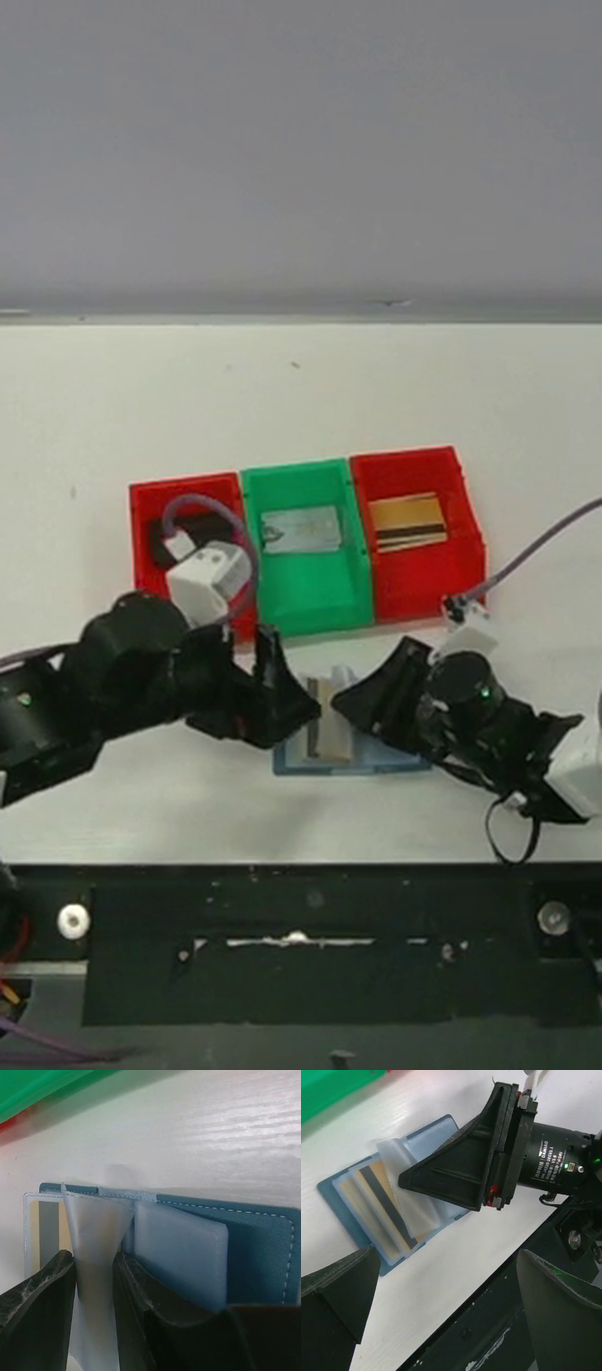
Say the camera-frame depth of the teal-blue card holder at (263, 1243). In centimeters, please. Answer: 11.0cm.
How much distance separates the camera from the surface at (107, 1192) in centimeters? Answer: 15.9cm.
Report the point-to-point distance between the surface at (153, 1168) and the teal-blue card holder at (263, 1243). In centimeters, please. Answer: 5.8cm.
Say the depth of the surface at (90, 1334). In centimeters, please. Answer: 14.1cm.
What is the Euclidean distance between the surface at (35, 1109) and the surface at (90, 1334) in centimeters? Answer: 14.8cm.
